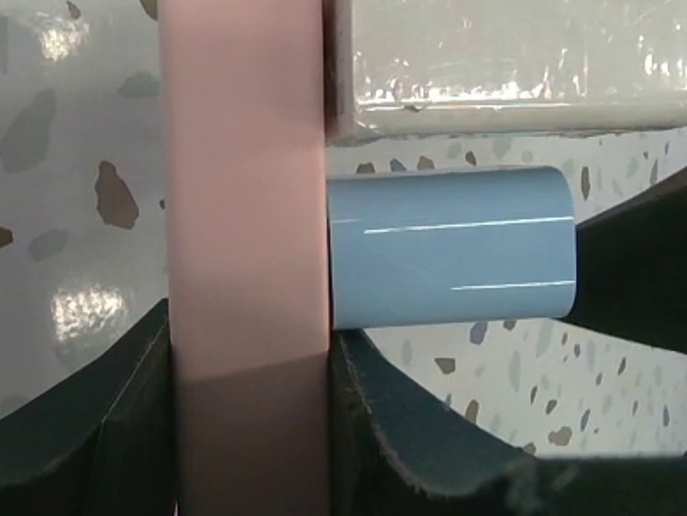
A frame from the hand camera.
deeper of the pink power strip at (x=248, y=127) and pixel (x=136, y=155) - pixel (x=136, y=155)
pixel (x=542, y=9) vs pixel (x=605, y=397) farther - pixel (x=605, y=397)
camera range to pixel (x=64, y=55) - 18 cm
depth to the white charger plug at (x=510, y=39) - 10 cm
